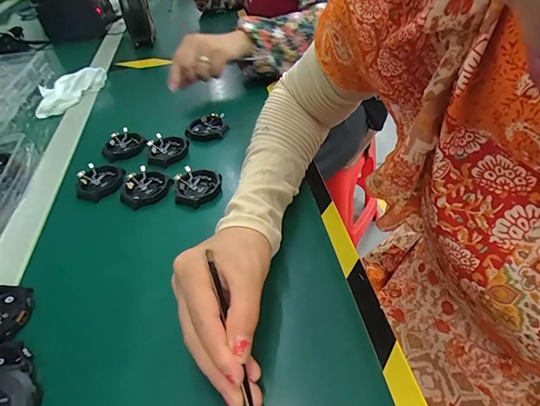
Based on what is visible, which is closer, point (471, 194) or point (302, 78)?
point (471, 194)

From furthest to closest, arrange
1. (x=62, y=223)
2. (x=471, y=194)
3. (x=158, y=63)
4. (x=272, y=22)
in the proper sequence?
(x=158, y=63), (x=272, y=22), (x=62, y=223), (x=471, y=194)

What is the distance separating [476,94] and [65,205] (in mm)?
391

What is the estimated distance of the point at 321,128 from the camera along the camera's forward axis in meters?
0.388

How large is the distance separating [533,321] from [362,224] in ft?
3.240

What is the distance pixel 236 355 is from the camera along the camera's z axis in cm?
20.3

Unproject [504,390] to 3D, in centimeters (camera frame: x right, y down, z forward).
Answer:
(19.7, 15.7, 29.1)

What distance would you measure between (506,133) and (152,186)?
33.6cm

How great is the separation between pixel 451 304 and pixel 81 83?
0.608 metres

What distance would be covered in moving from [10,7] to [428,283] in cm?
117.3

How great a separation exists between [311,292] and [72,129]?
1.516ft

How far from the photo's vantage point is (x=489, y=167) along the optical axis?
0.680 ft

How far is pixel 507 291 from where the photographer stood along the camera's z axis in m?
0.215

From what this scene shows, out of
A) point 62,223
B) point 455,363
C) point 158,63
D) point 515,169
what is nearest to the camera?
point 515,169

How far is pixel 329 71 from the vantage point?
301 millimetres

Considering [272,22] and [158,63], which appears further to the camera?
[158,63]

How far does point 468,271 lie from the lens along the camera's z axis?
0.229m

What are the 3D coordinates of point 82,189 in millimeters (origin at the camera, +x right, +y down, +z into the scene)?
(-211, -15, 392)

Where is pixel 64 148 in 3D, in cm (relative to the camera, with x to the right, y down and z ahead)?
(-30.0, -7.9, 50.7)

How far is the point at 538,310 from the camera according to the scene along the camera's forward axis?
7.98 inches

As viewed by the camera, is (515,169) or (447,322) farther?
(447,322)

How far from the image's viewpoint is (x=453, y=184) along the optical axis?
21.9cm

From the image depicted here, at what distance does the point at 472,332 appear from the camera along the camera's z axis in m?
0.315
